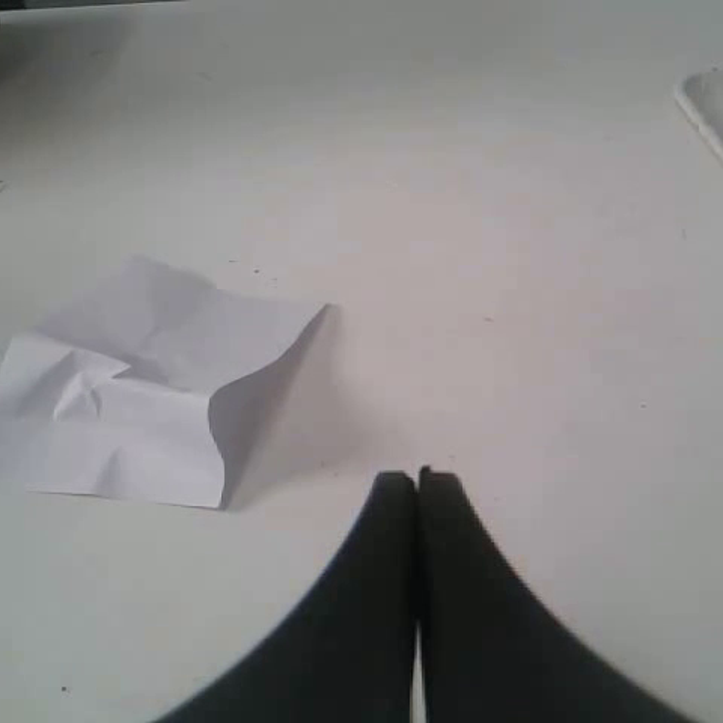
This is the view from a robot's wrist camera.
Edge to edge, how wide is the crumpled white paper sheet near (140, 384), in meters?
I'd say 0.109 meters.
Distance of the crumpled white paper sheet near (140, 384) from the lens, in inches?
Depth: 11.2 inches.
